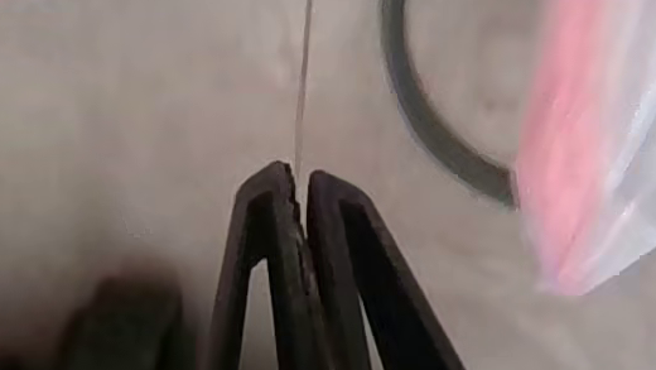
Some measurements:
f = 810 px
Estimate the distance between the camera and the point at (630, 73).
Around 258mm.
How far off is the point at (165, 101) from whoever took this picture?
Approximately 494mm.
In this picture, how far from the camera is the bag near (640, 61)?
256mm from the camera.
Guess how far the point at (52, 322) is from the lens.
About 592mm from the camera.
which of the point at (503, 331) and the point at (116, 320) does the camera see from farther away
Probably the point at (503, 331).
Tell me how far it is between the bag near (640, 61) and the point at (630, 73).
4mm or so.
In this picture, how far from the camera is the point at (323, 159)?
Its depth is about 508mm.
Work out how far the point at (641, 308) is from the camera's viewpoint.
About 555mm.
